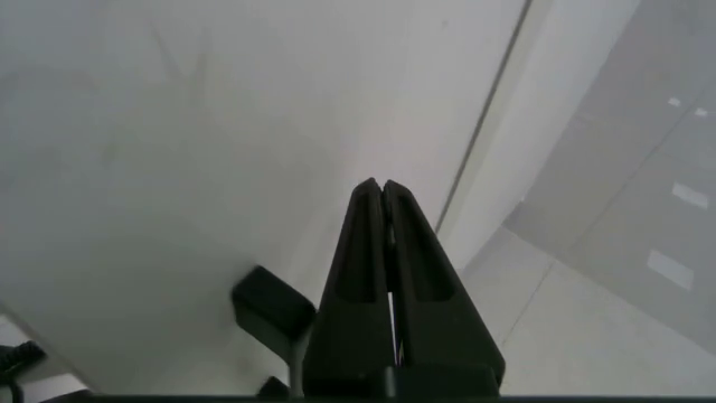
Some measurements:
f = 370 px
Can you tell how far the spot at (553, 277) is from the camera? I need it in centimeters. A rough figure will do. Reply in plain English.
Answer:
From where the picture was taken, the spot at (553, 277) is about 89 cm away.
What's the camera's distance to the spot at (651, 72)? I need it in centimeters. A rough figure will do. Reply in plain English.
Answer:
Along the camera's viewing axis, the spot at (651, 72) is 70 cm out.
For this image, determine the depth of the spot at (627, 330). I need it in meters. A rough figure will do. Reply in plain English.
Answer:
Along the camera's viewing axis, the spot at (627, 330) is 0.79 m out.
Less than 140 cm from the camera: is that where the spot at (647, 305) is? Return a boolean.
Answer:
true
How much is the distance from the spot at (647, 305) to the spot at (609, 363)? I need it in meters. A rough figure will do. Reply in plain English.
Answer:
As the crow flies, the spot at (647, 305) to the spot at (609, 363) is 0.22 m.
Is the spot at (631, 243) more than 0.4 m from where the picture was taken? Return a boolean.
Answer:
true
